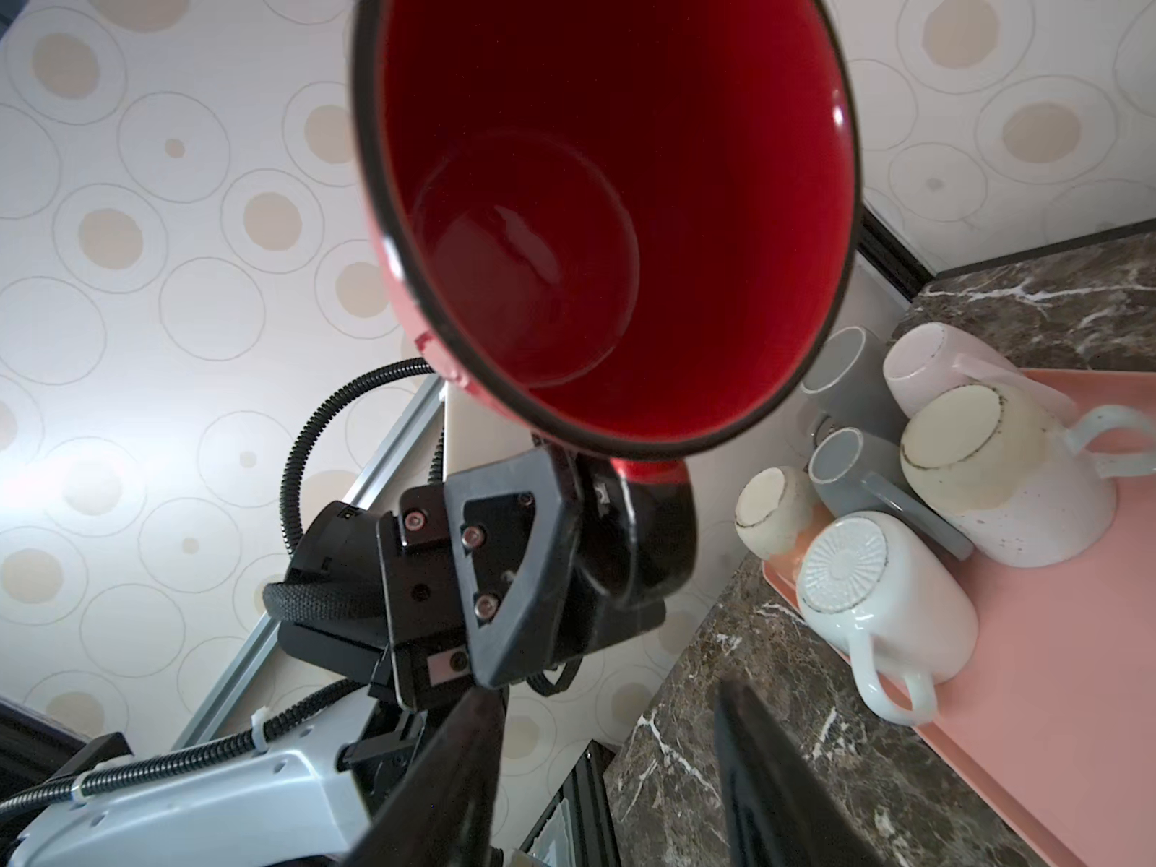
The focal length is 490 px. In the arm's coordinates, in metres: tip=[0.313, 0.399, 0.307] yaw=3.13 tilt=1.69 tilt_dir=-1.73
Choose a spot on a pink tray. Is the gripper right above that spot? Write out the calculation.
Pink tray: at (1154, 676)
Where the gripper would land: below the image
Error right in the image ≈ 0.093 m
Error up in the image ≈ 0.125 m
Image right, in the arm's axes = (cos(yaw), sin(yaw)) = (cos(3.13), sin(3.13)) = (-1.000, 0.012)
Image up, in the arm's axes = (-sin(yaw), cos(yaw)) = (-0.012, -1.000)
Move = error right × image right + error up × image up = 0.093 × (-1.000, 0.012) + 0.125 × (-0.012, -1.000) = (-0.095, -0.124) m
Goal = tip + move = (0.313, 0.399) + (-0.095, -0.124) = (0.218, 0.275) m
Length of the move = √((-0.095)² + (-0.124)²) = 0.156 m
Lined up (within 0.02 m)? 0.156 ≥ 0.02, so no
